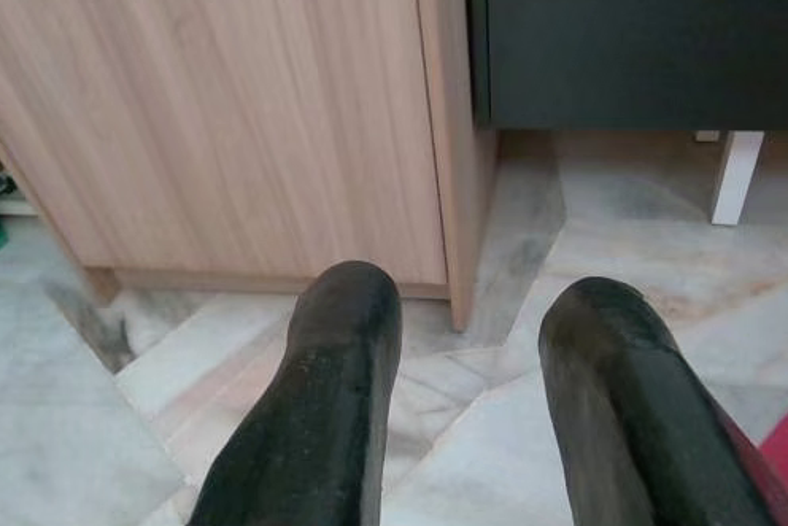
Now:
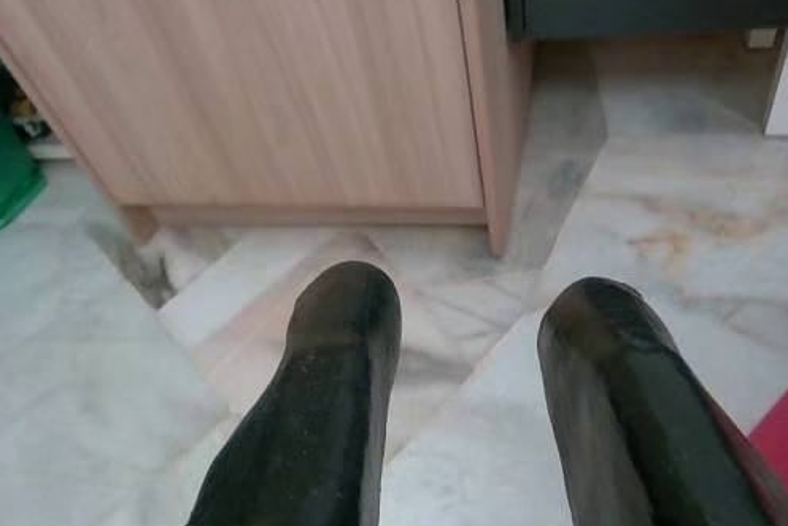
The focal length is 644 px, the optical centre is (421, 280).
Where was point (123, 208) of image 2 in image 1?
[85, 269]
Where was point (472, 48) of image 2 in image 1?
[441, 137]
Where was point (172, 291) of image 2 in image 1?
[131, 355]
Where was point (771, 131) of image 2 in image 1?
[717, 219]
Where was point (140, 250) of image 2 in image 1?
[101, 312]
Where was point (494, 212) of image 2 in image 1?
[457, 286]
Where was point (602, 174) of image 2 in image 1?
[561, 254]
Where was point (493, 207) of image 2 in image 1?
[456, 281]
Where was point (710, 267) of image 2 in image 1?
hidden
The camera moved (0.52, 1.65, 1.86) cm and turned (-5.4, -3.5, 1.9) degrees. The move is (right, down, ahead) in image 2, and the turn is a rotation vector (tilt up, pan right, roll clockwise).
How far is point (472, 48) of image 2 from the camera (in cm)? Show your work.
In image 1: (441, 137)
Lens distortion: small
Corrected for the turn = (441, 137) rotated by (5.4, 3.5, -1.9) degrees = (476, 70)
Shift in y = 70 - 48 = 22 px
Pixels from centre = 70 - 280 = -210 px
Depth = (focal length * move down - pixels from centre * move ahead) / shift = (644 * 1.65 - (-210) * 1.86) / 22 = (1062.6 - (-390.6)) / 22 = 1453.2 / 22 = 66.1 cm
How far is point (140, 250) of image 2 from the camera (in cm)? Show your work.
In image 1: (101, 312)
Lens distortion: small
Corrected for the turn = (101, 312) rotated by (5.4, 3.5, -1.9) degrees = (149, 261)
Shift in y = 261 - 250 = 11 px
Pixels from centre = 261 - 280 = -19 px
Depth = (focal length * move down - pixels from centre * move ahead) / shift = (644 * 1.65 - (-19) * 1.86) / 11 = (1062.6 - (-35.34)) / 11 = 1097.94 / 11 = 99.8 cm
